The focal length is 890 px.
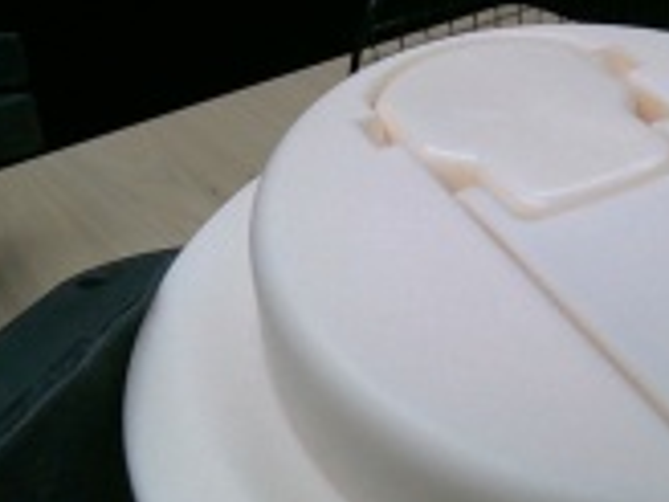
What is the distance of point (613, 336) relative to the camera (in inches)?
2.41

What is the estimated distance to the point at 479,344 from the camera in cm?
6.2

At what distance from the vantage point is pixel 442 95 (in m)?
0.085

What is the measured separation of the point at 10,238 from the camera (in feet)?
1.687

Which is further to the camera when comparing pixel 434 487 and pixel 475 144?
pixel 475 144

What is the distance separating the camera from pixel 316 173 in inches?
3.10

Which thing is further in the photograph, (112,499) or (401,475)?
(112,499)

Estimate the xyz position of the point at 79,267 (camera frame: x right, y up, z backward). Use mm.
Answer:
(-125, -8, -482)

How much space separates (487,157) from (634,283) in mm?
19

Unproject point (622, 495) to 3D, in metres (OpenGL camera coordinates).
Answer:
(0.017, -0.015, -0.052)

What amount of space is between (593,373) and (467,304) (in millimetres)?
11

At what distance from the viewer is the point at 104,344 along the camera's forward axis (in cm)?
8.0

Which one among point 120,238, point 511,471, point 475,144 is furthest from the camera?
point 120,238

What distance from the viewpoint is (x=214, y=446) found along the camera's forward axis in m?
0.071

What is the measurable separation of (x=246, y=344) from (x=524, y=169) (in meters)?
0.027

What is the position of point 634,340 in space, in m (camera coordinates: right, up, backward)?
(0.021, -0.006, -0.061)

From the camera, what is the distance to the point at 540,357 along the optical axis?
61mm

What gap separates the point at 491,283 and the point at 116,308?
0.035 meters

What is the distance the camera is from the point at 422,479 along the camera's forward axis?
0.057 m

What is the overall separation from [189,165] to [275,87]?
0.114 m

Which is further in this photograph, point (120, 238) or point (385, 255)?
point (120, 238)

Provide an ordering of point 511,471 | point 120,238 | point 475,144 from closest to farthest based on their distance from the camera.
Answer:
point 511,471, point 475,144, point 120,238

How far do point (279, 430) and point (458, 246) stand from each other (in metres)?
0.019
